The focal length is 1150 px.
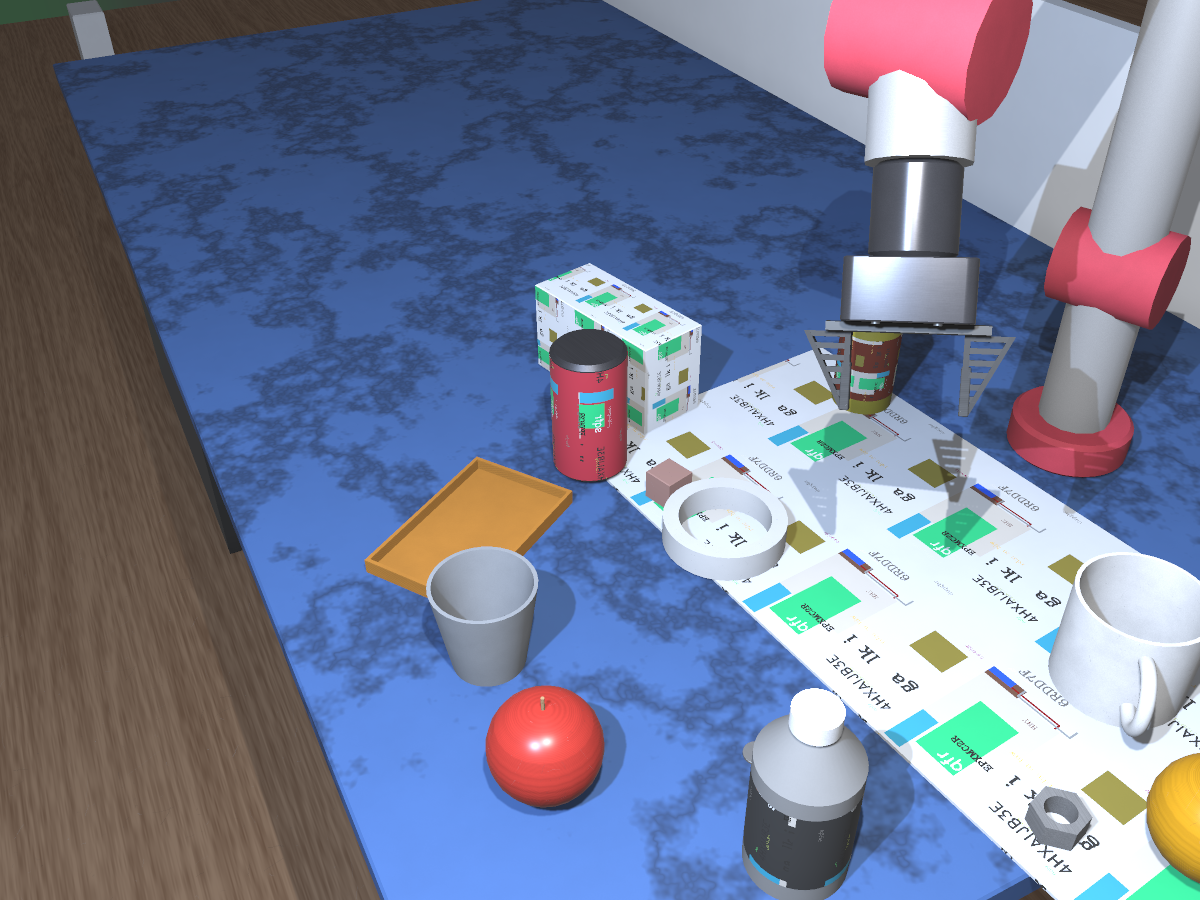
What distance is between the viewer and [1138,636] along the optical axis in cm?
84.7

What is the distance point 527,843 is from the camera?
72.5 cm

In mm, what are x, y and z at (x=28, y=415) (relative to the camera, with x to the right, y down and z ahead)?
(-1136, -69, 2287)

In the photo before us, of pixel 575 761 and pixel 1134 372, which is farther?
pixel 1134 372

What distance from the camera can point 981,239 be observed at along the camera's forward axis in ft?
4.55

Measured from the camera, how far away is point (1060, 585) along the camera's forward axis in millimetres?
904

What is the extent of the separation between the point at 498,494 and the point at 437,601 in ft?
0.65

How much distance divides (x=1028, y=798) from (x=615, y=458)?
0.43 metres

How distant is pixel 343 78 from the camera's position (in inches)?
73.36

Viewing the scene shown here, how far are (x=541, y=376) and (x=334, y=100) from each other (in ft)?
2.82

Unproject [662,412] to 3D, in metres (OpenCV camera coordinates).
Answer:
(0.058, -0.035, 1.071)

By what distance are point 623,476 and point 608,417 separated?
0.234 ft

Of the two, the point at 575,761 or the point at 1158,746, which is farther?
the point at 1158,746

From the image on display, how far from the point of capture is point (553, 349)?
96.0cm

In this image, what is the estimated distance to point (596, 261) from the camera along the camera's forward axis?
4.430 ft

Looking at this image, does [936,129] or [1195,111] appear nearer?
[936,129]

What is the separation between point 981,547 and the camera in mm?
940
